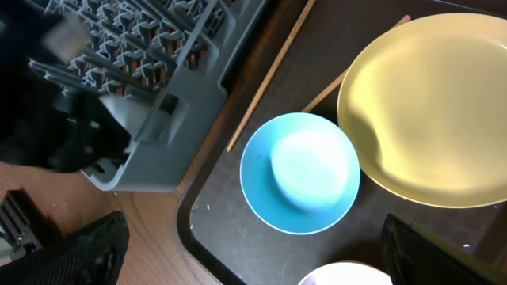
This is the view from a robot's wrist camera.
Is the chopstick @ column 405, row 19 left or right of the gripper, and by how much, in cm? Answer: Just about 16.5 cm to the right.
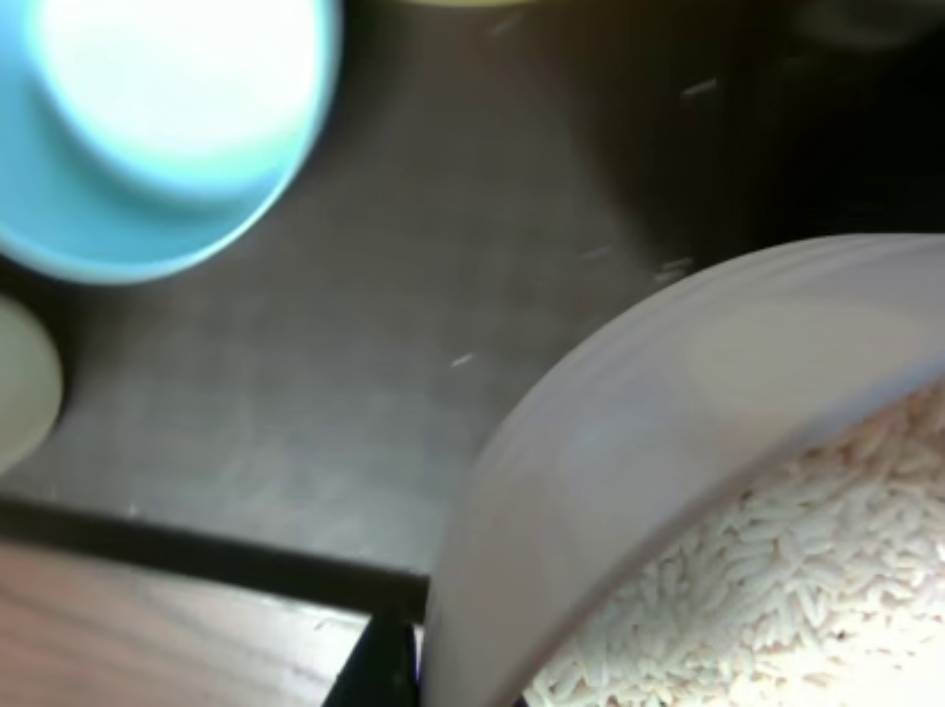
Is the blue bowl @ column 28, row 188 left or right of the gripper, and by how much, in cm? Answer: Just about 11.6 cm to the left.
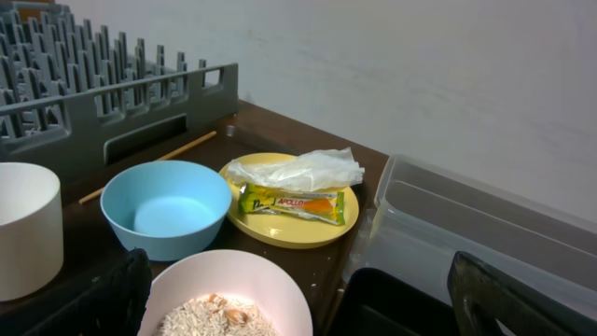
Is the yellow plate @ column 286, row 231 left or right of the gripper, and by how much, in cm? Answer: Just about 1.2 cm to the left.
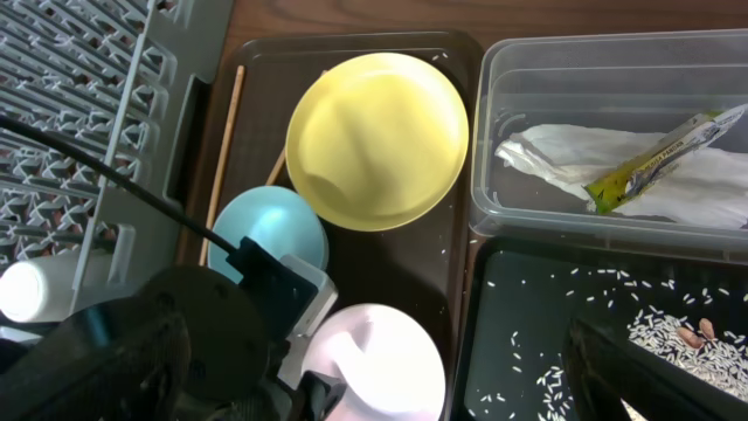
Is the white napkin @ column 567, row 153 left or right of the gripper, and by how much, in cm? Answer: Just about 16.7 cm to the right.
